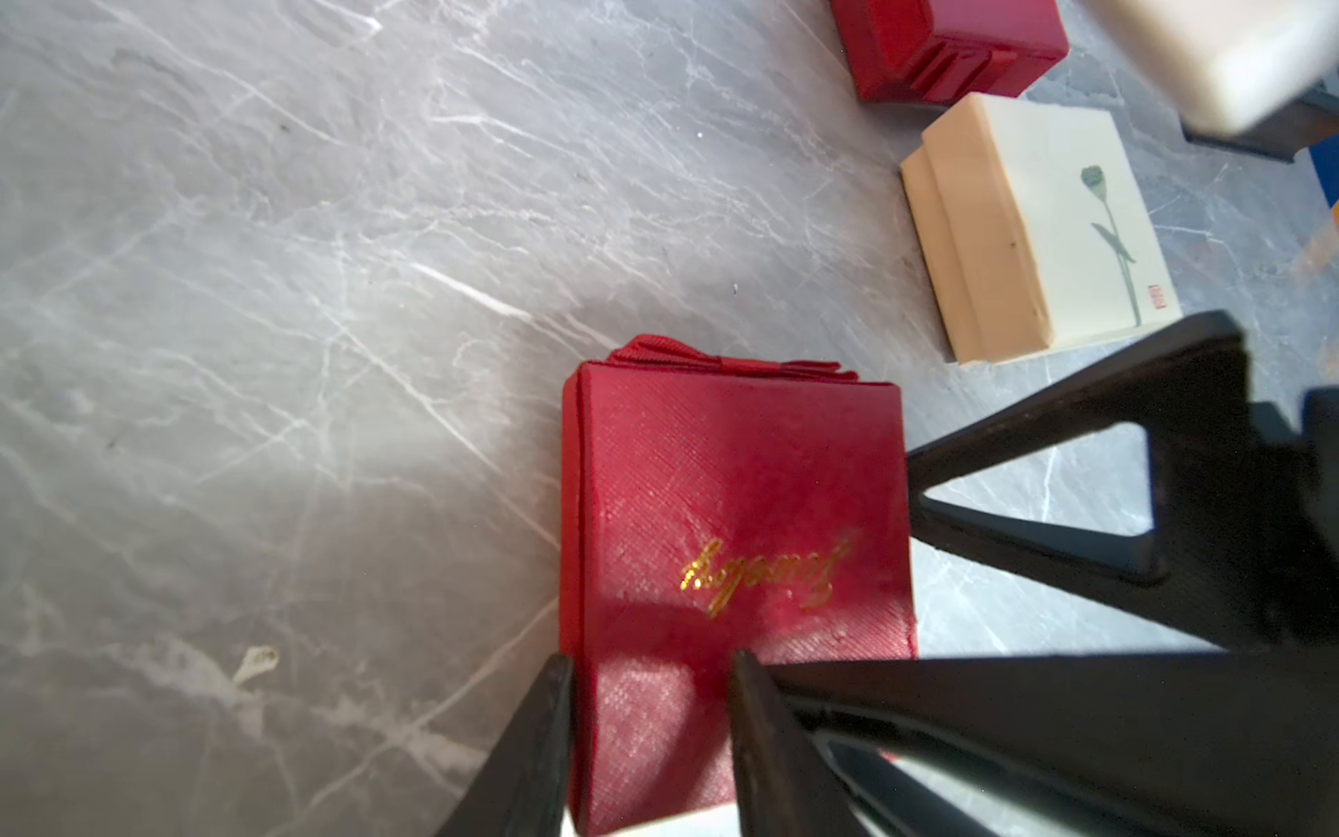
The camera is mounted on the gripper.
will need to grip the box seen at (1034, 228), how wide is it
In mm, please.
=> Approximately 90 millimetres
